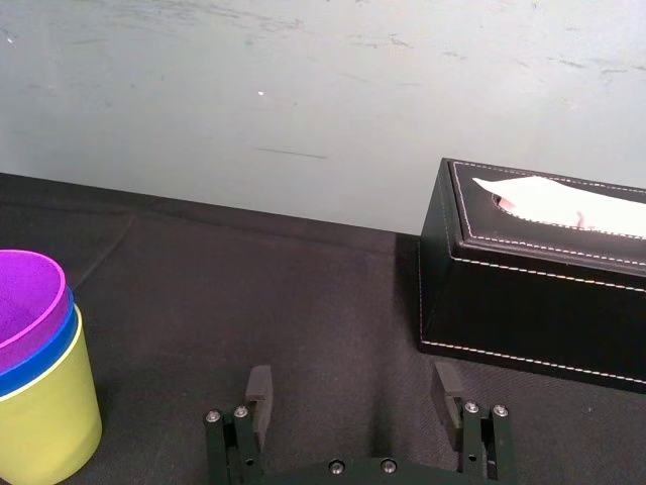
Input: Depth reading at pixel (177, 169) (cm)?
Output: 69.8 centimeters
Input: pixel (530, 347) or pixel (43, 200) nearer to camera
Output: Pixel (530, 347)
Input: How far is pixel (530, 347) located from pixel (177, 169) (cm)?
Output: 62.6 centimeters
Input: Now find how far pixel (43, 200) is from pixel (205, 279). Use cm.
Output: 20.7 centimeters
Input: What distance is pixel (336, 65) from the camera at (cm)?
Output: 55.8 centimeters
